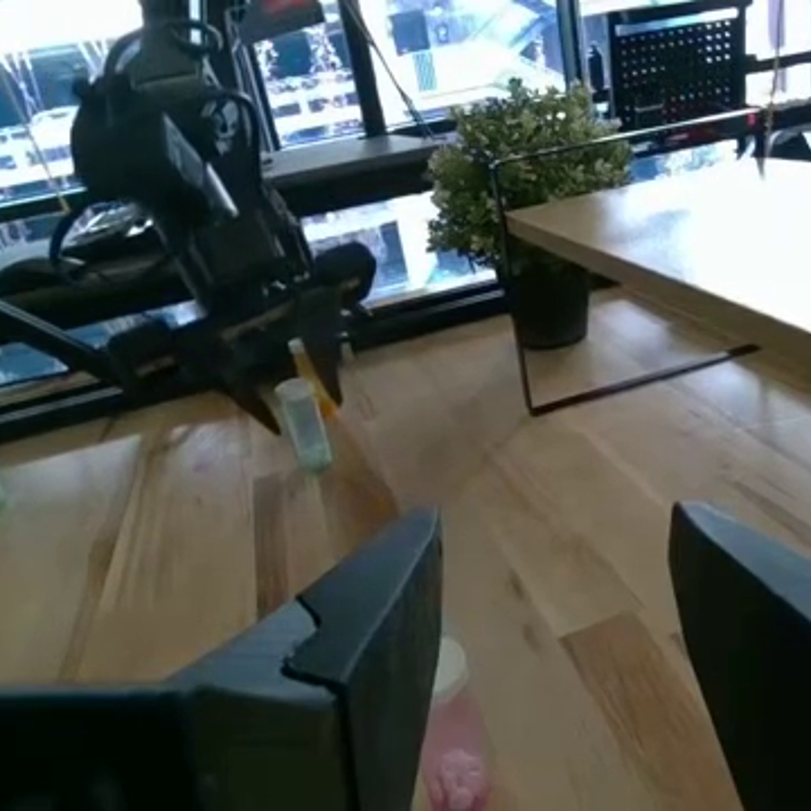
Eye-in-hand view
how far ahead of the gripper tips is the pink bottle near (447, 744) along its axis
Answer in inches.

About 5.0 inches along the axis.

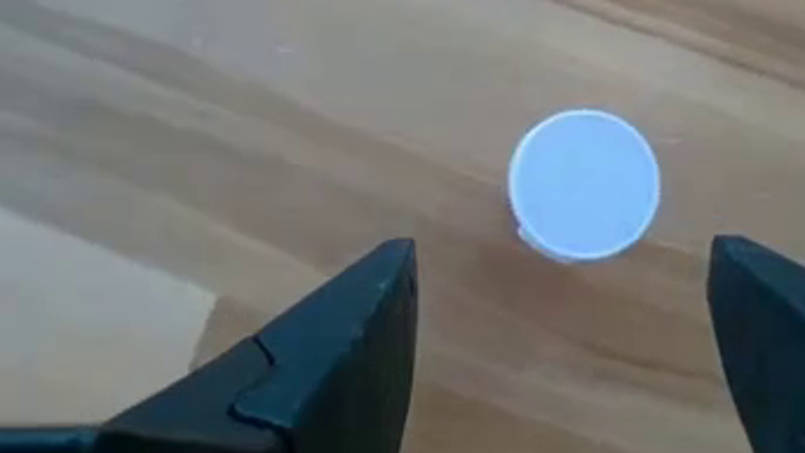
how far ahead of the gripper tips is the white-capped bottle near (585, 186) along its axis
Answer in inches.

About 0.9 inches along the axis.

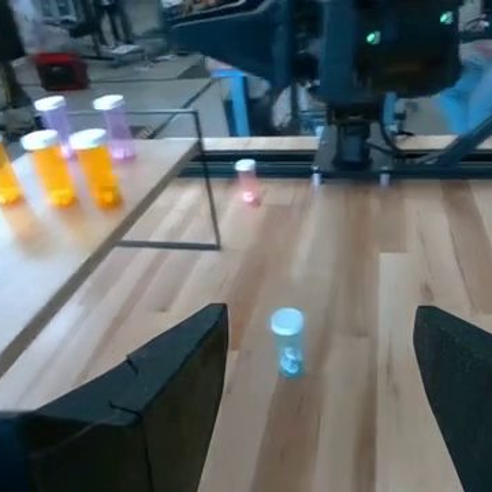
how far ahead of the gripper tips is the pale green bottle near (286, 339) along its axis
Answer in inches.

About 8.9 inches along the axis.

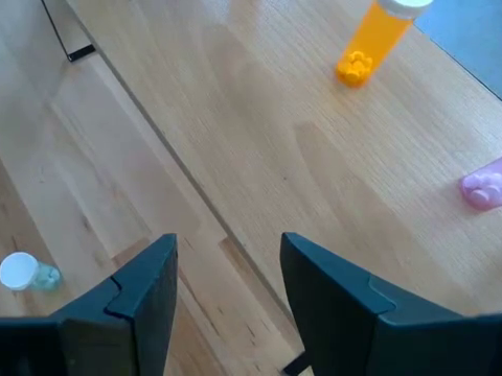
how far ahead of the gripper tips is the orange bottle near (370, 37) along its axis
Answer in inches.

About 4.3 inches along the axis.

